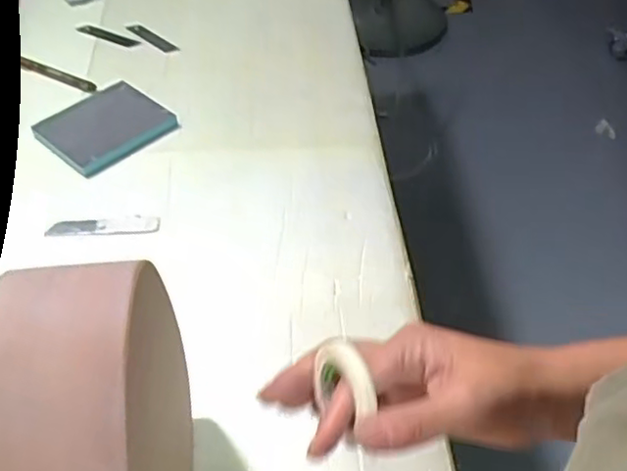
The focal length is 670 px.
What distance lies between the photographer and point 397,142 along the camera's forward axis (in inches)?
71.94

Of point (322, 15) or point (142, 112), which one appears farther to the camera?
point (322, 15)

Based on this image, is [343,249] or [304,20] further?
[304,20]

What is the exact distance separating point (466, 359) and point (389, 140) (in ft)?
5.072

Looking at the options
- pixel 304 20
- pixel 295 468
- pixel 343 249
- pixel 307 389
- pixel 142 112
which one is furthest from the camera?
pixel 304 20

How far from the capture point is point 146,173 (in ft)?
2.237

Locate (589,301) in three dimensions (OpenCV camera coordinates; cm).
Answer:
(78.7, 18.7, 190.6)

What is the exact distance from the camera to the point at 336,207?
0.638m

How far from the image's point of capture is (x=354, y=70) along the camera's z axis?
32.20 inches

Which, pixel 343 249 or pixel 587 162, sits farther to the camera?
pixel 587 162

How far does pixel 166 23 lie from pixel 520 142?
133.2cm

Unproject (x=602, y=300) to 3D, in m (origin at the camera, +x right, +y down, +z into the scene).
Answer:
(0.826, 0.185, 1.912)

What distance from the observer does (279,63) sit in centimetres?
78.6

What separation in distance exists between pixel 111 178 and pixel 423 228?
1.278 meters

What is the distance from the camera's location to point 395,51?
211.8cm

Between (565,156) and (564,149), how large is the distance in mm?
20

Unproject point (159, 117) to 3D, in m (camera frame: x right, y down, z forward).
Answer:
(-0.168, -0.129, 0.726)

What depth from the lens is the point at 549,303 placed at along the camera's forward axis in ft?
6.215

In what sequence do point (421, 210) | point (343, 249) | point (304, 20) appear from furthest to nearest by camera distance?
point (421, 210)
point (304, 20)
point (343, 249)

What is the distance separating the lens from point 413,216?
182.4 cm

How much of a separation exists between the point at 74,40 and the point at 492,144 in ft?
4.366

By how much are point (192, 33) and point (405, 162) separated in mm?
1052

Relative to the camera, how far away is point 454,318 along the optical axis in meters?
1.860
